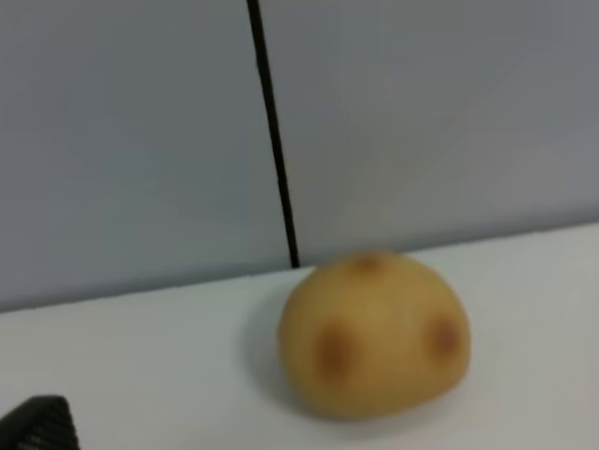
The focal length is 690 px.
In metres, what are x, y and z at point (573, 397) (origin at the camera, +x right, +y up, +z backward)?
(0.111, -0.069, -0.276)

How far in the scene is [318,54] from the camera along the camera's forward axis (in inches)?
13.34

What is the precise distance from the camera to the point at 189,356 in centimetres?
31.1

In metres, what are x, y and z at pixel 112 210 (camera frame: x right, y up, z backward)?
(-0.099, 0.008, -0.371)

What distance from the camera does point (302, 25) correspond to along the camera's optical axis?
12.92 inches

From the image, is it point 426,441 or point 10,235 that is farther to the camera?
point 10,235

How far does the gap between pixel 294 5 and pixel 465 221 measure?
0.172 metres

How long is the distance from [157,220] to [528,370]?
20.6 centimetres

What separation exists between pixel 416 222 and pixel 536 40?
0.398ft

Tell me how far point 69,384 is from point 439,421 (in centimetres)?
15.7

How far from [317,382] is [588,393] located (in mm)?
111

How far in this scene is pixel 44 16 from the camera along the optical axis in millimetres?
308

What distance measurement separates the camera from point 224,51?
1.081 feet

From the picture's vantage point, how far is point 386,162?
0.386 m

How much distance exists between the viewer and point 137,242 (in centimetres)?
38.5

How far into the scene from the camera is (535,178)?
15.99 inches

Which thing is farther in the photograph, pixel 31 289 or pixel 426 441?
pixel 31 289

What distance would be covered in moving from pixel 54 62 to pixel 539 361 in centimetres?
25.2

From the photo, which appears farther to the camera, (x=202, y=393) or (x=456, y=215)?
(x=456, y=215)

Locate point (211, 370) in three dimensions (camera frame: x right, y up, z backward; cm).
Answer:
(-3.9, -6.4, -30.3)

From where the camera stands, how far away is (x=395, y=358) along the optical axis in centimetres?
26.0
